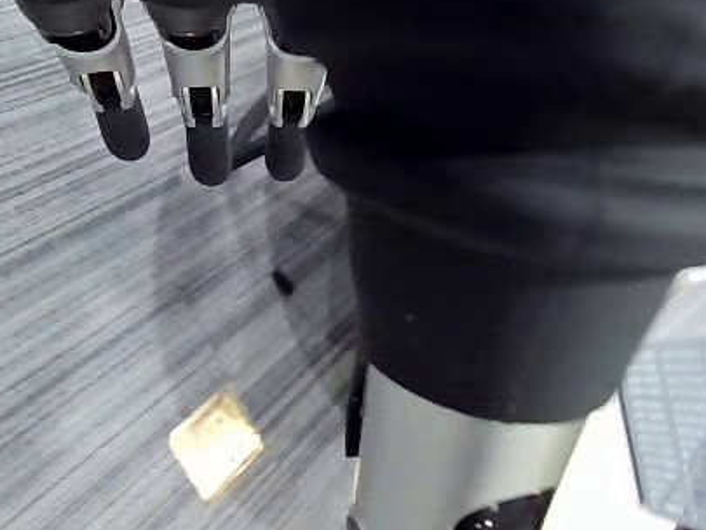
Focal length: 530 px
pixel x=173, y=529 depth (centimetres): 64
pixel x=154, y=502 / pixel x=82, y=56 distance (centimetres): 63
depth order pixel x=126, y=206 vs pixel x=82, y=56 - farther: pixel x=126, y=206
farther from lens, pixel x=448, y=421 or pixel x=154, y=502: pixel x=154, y=502
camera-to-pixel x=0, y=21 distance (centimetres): 56
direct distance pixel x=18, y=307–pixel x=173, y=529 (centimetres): 32
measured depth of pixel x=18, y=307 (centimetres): 55
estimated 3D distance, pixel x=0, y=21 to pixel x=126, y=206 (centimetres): 25
